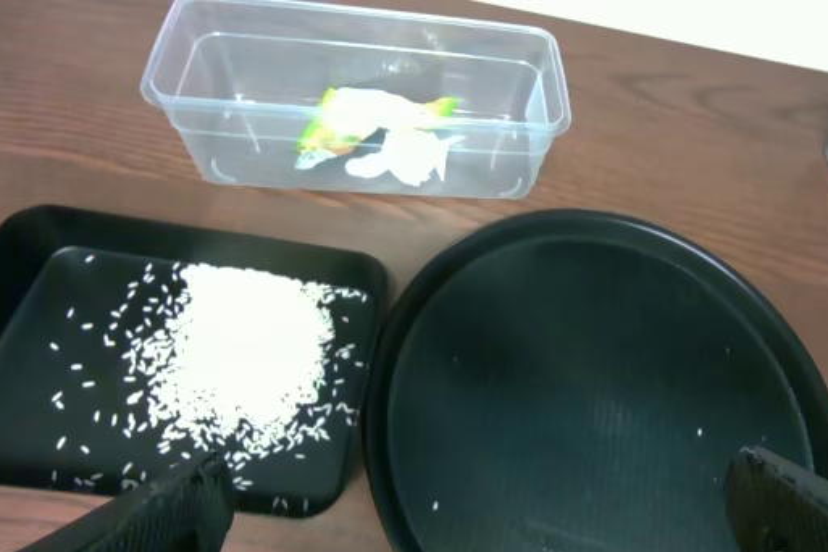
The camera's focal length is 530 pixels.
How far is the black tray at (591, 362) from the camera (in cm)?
41.5
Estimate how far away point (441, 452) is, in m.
0.367
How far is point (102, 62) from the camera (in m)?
0.506
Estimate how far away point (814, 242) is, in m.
0.524
